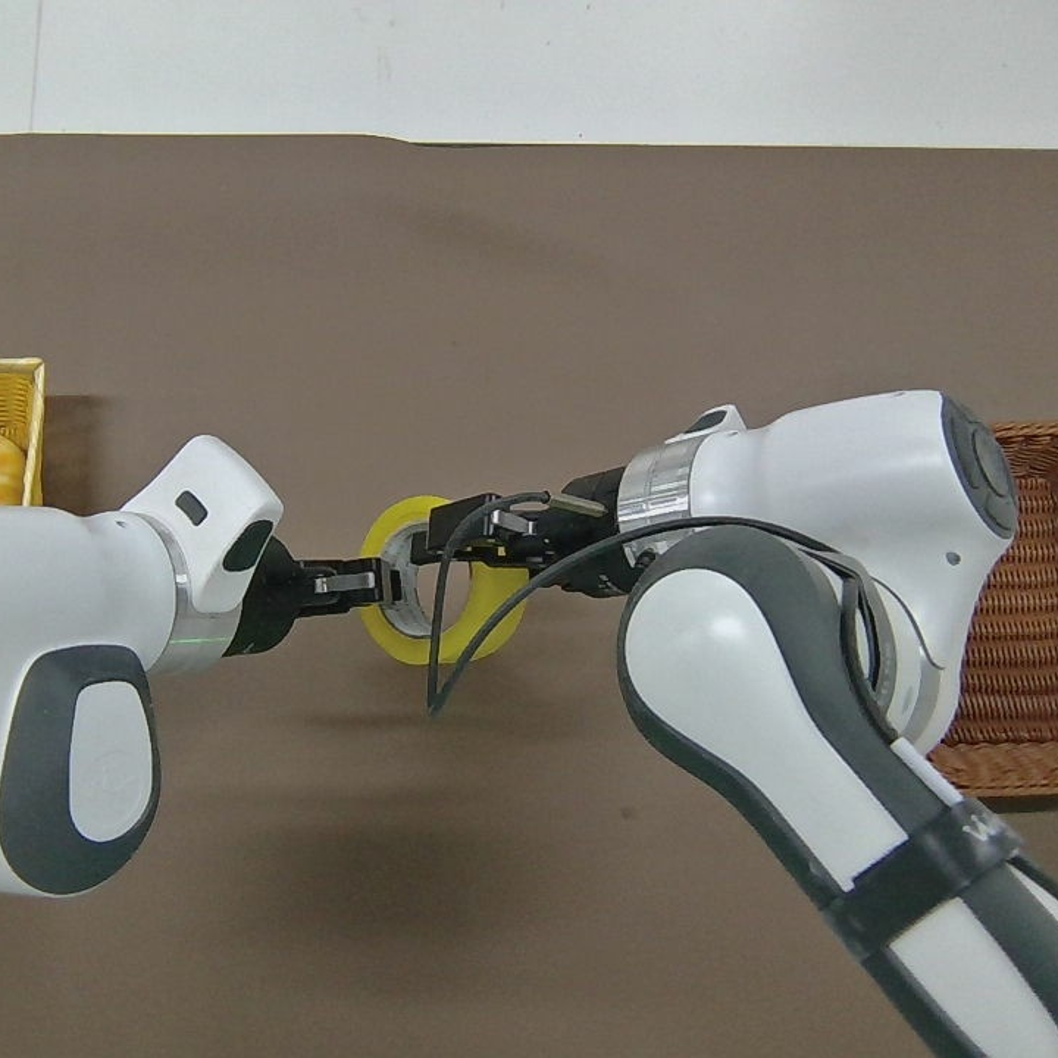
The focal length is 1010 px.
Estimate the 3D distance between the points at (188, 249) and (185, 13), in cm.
23.5
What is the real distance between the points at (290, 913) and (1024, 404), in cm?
77.7
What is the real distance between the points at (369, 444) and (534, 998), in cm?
48.5
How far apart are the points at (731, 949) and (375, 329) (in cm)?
61.3
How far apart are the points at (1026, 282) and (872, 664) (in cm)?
68.1
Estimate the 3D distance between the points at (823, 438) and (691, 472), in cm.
7.2
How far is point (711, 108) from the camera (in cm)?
94.2
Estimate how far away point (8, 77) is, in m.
0.940
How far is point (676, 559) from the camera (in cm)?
42.2
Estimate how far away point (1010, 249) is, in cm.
92.5
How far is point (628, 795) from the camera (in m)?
0.854
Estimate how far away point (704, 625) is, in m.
0.398
